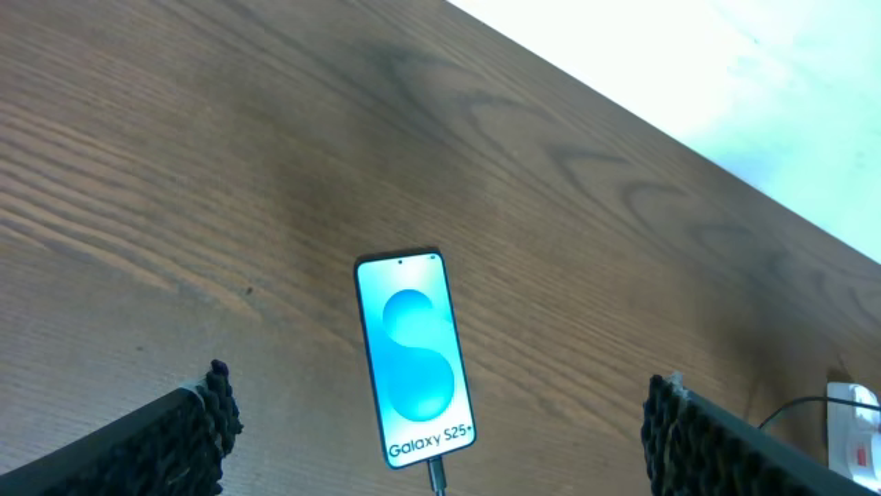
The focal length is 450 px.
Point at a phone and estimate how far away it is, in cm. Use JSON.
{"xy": [405, 302], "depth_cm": 35.5}
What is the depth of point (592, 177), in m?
0.471
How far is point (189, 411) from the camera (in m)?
0.084
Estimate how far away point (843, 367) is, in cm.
57.0
